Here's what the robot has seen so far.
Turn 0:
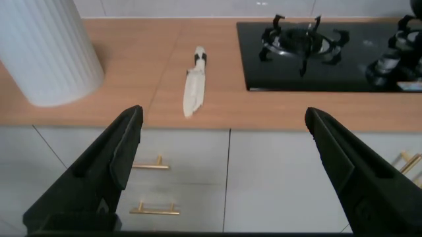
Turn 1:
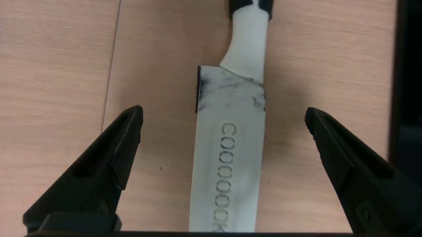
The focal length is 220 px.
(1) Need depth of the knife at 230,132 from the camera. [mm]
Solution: approx. 143 millimetres
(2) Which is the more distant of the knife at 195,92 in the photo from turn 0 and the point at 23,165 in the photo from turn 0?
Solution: the point at 23,165 in the photo from turn 0
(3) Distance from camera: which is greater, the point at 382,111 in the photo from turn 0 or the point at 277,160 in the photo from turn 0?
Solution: the point at 277,160 in the photo from turn 0
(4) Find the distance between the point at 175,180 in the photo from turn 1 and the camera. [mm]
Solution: approx. 155 millimetres
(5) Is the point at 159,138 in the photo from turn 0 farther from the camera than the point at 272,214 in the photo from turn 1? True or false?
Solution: true
